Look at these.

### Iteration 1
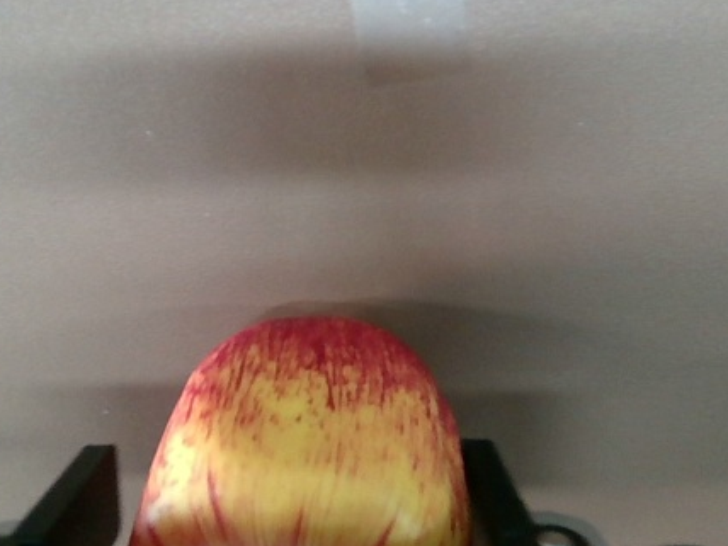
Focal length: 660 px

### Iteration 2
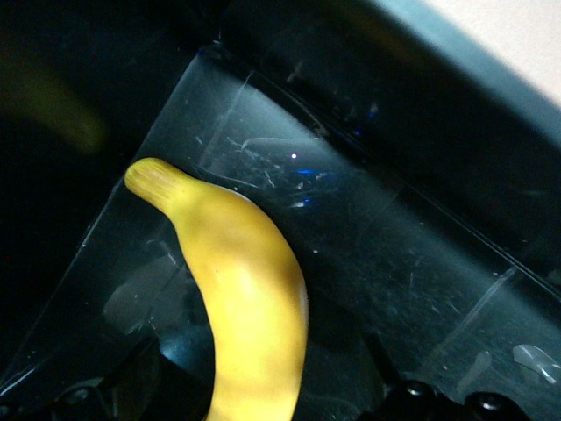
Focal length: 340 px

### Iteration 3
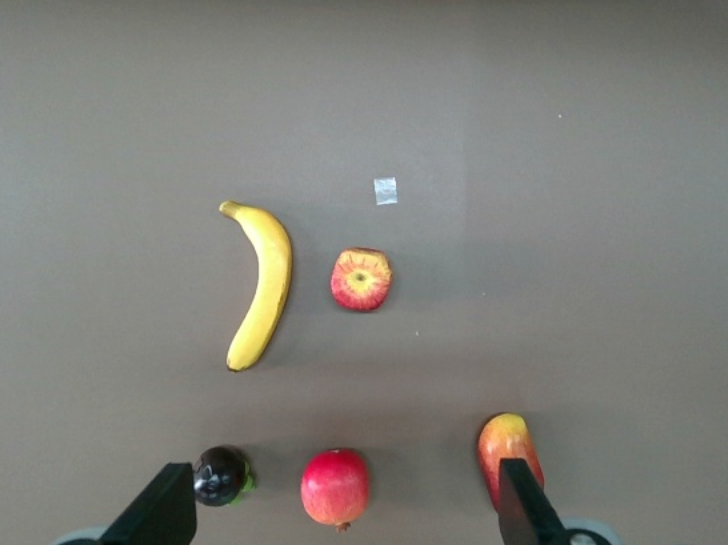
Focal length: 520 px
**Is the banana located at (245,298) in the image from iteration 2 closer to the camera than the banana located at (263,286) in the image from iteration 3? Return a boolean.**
true

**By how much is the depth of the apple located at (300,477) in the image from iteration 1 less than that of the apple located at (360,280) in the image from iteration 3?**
426 mm

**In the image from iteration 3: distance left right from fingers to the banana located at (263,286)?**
121 mm left

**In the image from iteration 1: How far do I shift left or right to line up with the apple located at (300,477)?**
5 mm right

